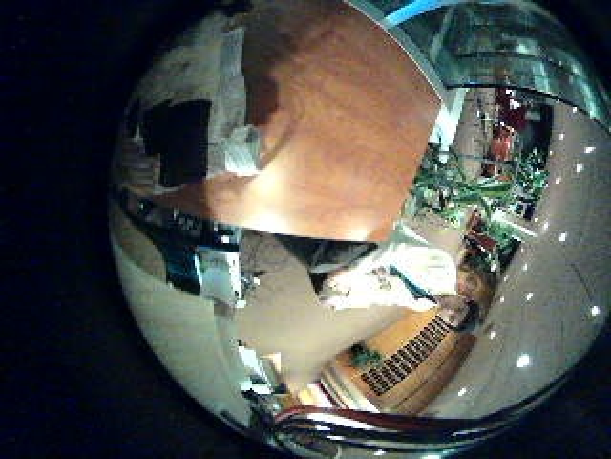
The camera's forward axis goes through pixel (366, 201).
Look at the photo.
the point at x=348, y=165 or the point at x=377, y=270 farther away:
The point at x=377, y=270
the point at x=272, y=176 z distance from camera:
0.253 m
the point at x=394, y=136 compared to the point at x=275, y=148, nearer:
The point at x=275, y=148
